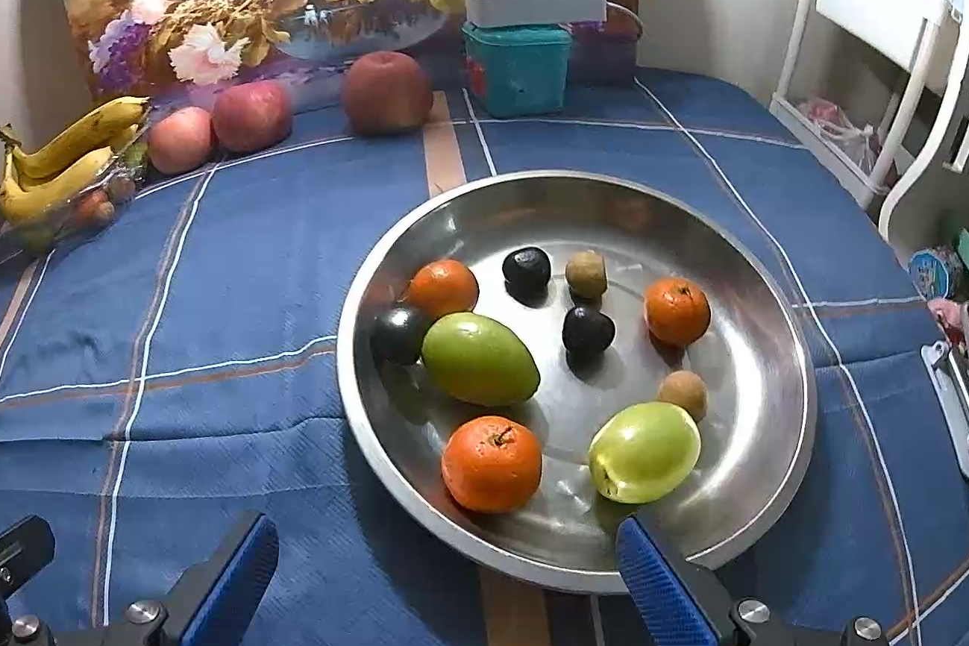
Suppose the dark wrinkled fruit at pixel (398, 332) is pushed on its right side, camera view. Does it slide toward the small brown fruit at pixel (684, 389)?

No

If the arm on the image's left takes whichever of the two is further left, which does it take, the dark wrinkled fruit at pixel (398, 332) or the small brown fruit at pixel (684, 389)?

The dark wrinkled fruit

